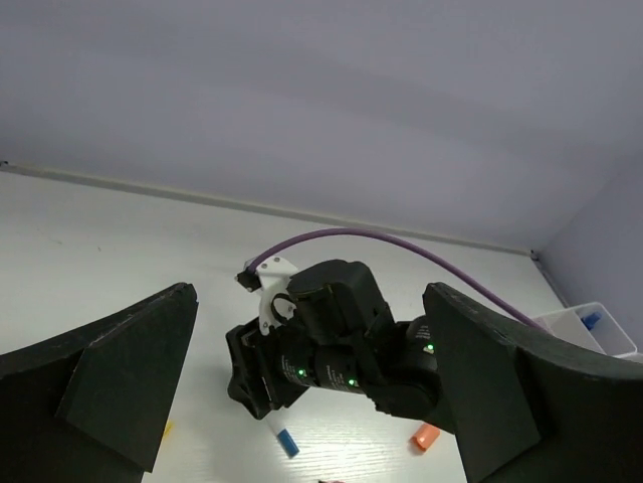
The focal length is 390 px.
Which lies at a shorter distance from the camera: the spot at pixel (395, 249) or the spot at pixel (186, 334)? spot at pixel (186, 334)
Between the spot at pixel (483, 221) and the spot at pixel (161, 177), which is nearer the lens? spot at pixel (161, 177)
Tell me the distance from the viewpoint to the spot at pixel (429, 374). I need it in m. Leave out the unit. 0.287
